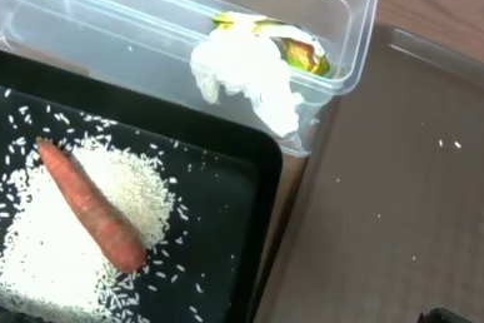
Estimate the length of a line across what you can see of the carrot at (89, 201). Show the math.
Physical span ≈ 2.4 cm
Opposite edges: (75, 212), (101, 193)
Span in the image = √((101 - 75)² + (212 - 193)²) = 32 px
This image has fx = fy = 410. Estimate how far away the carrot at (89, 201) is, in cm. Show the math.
Depth = focal length · physical span / span in the image = 410 · 2.4 / 32 = 30.8 cm
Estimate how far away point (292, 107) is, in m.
0.33
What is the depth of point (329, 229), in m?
0.34
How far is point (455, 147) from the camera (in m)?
0.40
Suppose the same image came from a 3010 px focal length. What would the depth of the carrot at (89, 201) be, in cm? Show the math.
Depth = focal length · physical span / span in the image = 3010 · 2.4 / 32 = 225.8 cm
